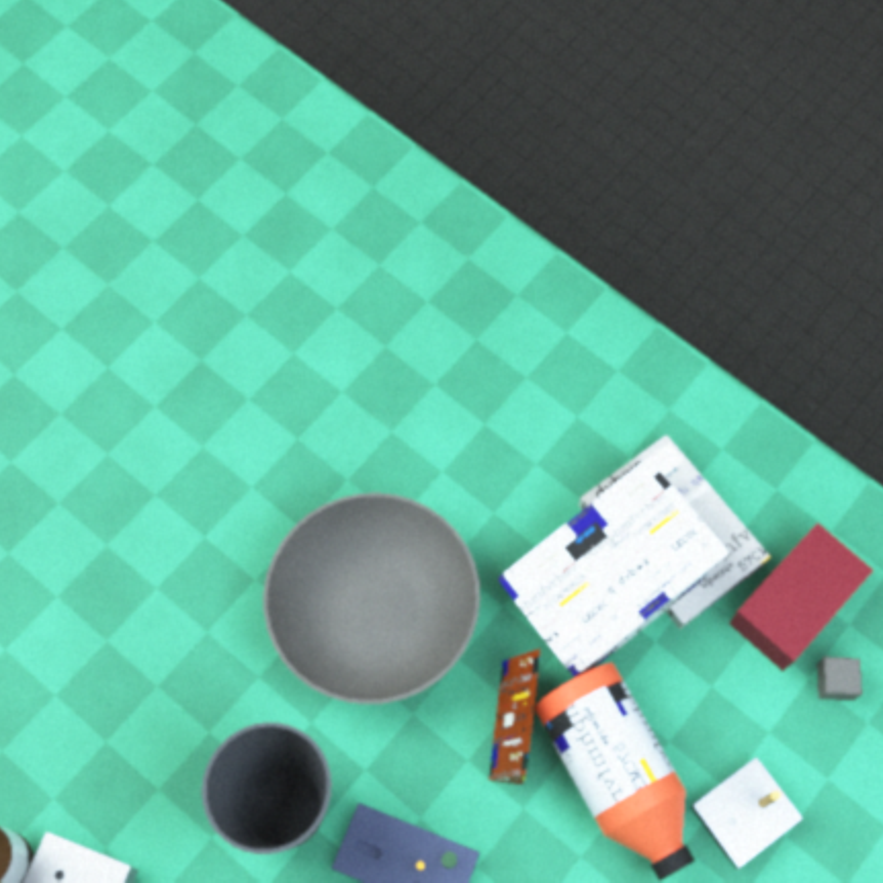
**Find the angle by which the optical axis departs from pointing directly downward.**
21 degrees

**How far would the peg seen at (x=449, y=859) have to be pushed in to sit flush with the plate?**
0.6 cm

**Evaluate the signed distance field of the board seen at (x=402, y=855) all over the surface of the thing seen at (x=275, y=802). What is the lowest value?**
1.9 cm

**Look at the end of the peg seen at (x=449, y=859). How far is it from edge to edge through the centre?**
1.1 cm

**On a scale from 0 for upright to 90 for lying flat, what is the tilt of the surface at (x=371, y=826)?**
90 degrees

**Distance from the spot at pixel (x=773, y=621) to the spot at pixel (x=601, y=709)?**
15.6 cm

